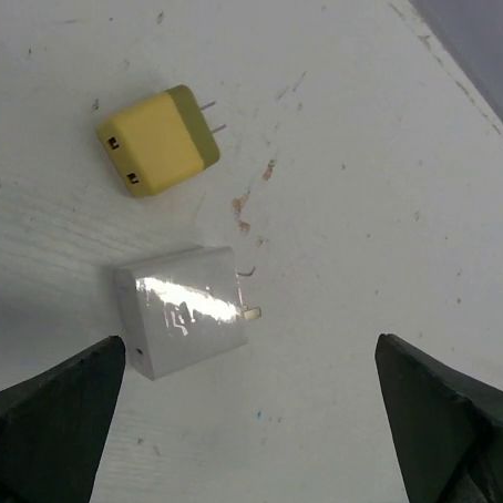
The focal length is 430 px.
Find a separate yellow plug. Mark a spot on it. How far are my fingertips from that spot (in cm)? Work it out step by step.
Where the fingertips would meet: at (251, 341), depth ≈ 14.8 cm
Separate yellow plug: at (158, 143), depth ≈ 20.0 cm
Forward = object depth − fingertip depth = 20.0 − 14.8 = 5.2 cm
Right of the fingertips ≈ -4.6 cm
Down from the fingertips ≈ -8.3 cm
Straight-line distance = √(forward² + right² + down²) = √(5.2² + (-4.6)² + (-8.3)²) = 10.8 cm
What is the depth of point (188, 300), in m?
0.21
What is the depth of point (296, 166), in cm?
28.7
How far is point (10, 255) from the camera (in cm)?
18.7
